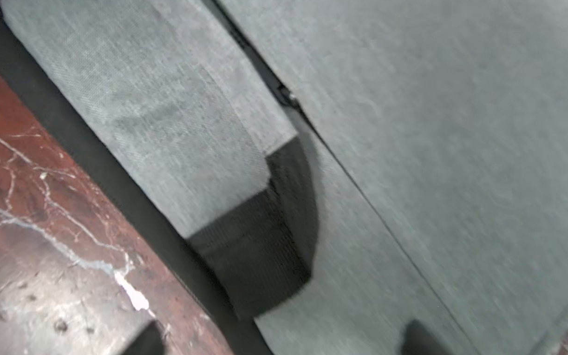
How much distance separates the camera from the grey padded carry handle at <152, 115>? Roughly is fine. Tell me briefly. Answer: It's roughly 0.12 m from the lens.
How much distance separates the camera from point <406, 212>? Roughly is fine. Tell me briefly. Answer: It's roughly 0.14 m from the lens.
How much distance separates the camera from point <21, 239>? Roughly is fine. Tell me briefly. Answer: It's roughly 0.14 m from the lens.
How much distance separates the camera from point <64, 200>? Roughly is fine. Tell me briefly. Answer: It's roughly 0.14 m from the lens.
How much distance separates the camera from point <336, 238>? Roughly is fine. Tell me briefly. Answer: It's roughly 0.13 m from the lens.
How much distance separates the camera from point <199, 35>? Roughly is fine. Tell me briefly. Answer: It's roughly 0.12 m from the lens.
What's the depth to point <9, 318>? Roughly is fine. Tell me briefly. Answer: Approximately 0.14 m.
